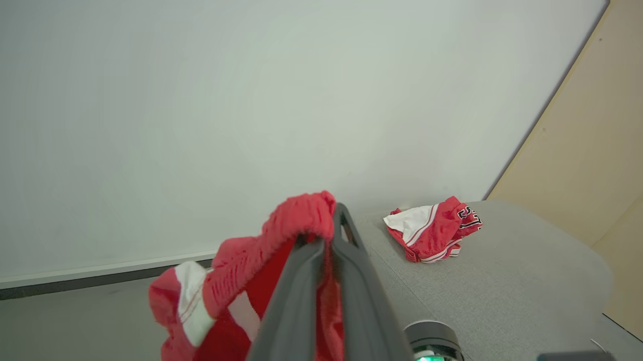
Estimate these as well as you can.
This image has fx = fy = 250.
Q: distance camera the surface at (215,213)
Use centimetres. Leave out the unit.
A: 71.9
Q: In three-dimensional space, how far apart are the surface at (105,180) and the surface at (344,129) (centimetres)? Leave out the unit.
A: 63.9
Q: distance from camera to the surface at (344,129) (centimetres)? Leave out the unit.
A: 78.6
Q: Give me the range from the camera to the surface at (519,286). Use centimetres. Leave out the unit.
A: 55.6
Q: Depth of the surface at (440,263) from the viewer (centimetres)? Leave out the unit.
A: 57.0
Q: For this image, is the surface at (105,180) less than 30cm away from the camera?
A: No.
